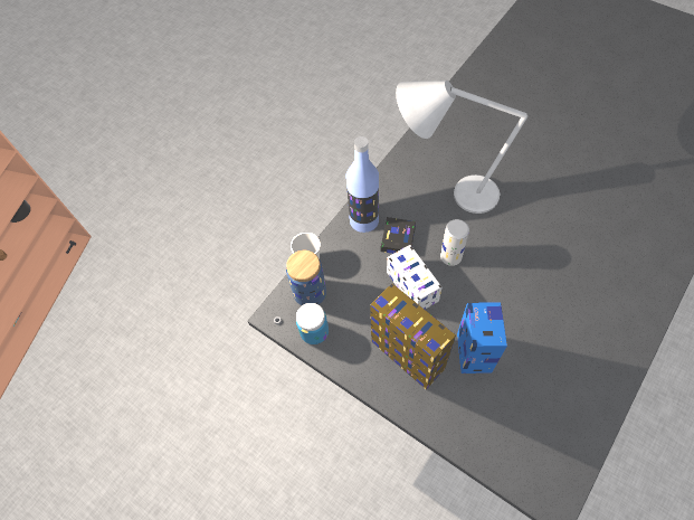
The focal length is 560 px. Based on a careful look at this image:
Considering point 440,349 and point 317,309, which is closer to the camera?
point 440,349

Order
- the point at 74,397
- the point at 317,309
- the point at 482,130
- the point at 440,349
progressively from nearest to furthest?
the point at 440,349
the point at 317,309
the point at 482,130
the point at 74,397

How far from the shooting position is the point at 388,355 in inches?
49.47

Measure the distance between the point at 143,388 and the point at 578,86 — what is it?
183.4 centimetres

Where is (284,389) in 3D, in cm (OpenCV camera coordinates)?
(-23.6, 48.9, 210.9)

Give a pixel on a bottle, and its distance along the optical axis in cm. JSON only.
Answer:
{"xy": [362, 189], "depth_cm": 127.0}

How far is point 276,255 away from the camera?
7.860 feet

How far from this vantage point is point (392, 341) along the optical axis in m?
1.16

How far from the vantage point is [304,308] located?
1.23 m

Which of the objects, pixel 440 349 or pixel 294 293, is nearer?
pixel 440 349

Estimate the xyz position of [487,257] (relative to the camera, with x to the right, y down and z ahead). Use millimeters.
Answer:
(347, -5, 1377)

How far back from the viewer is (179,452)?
6.617ft

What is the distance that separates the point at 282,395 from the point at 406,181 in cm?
101.7

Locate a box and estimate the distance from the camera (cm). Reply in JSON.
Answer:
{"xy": [414, 277], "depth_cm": 127.3}

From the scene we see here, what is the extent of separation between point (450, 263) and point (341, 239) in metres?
0.28

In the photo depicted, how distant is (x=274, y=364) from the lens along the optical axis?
2161 mm

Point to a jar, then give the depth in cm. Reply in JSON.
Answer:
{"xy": [312, 323], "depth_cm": 121.3}

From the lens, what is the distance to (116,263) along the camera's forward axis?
2417 mm

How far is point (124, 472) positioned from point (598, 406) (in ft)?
5.30

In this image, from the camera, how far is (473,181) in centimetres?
146.8
